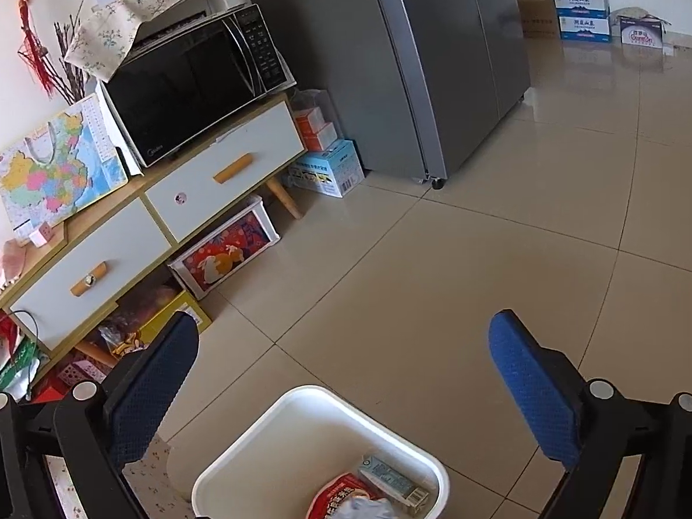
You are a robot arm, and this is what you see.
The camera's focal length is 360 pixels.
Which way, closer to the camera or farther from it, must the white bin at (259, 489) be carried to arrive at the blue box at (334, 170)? farther
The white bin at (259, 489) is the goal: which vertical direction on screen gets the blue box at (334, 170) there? down
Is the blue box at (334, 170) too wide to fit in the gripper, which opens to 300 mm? no
